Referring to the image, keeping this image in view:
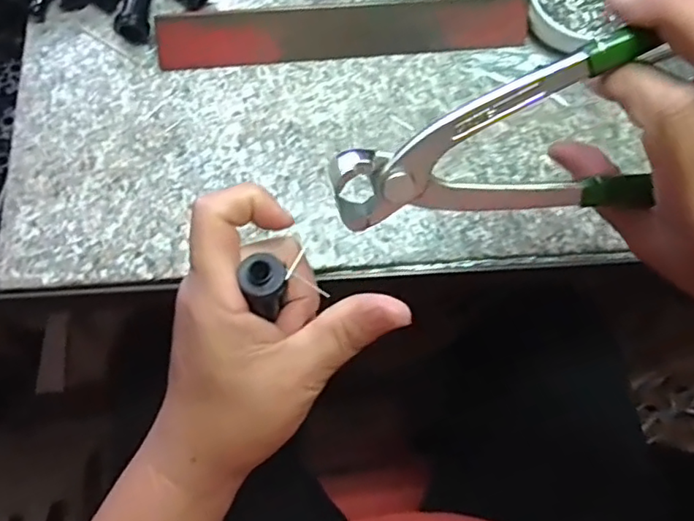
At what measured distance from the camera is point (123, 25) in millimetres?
373

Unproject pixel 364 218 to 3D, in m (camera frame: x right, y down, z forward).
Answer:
(0.006, -0.017, 0.233)

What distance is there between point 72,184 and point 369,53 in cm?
22.2

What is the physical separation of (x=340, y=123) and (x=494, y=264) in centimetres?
13.5

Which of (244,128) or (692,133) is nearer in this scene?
(692,133)

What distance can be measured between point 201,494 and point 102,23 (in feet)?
1.072

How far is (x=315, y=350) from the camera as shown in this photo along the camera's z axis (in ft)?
0.771

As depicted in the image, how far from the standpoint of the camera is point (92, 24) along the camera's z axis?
1.289ft

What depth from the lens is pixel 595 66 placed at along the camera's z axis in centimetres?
21.4

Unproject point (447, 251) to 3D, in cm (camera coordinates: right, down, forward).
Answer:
(6.0, -0.7, 36.9)

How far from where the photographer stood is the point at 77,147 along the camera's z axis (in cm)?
36.0

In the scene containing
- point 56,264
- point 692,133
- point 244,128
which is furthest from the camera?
point 244,128

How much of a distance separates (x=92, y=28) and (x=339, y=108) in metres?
0.187

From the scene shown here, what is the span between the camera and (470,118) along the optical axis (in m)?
0.219

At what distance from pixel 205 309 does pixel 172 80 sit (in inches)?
8.74

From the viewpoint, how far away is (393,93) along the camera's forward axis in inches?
15.98

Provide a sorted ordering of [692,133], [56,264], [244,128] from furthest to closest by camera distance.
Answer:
[244,128]
[56,264]
[692,133]

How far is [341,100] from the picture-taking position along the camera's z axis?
1.303 feet

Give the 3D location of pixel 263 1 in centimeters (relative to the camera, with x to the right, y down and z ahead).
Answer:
(-6.3, -19.4, 42.1)

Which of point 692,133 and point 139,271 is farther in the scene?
point 139,271

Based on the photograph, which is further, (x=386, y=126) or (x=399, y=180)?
(x=386, y=126)

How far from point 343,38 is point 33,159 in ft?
0.737

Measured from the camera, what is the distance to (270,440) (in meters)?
0.242
